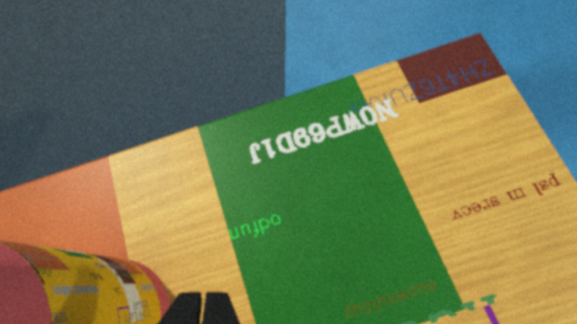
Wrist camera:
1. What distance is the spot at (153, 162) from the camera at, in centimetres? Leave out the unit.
18.6
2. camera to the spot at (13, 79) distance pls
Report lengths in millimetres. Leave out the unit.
551
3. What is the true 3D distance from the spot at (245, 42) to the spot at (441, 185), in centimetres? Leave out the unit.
58.7
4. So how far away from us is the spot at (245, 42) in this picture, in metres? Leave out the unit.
0.695
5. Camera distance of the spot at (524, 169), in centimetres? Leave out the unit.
18.8
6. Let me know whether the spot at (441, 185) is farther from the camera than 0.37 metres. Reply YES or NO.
NO
